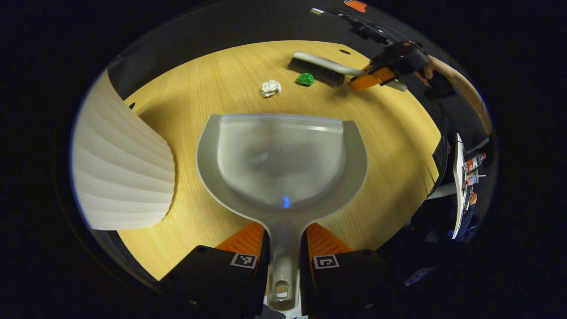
What's the distance from my viewpoint to the white paper wad at <270, 87>?
Maybe 19.6 cm.

What's the camera depth reading for point <312, 108>?
22.4 cm.

Not the pixel distance, the real one: how far is the grey dustpan at <281, 158> from the wooden table at <390, 146>?
I get 22.1 cm.

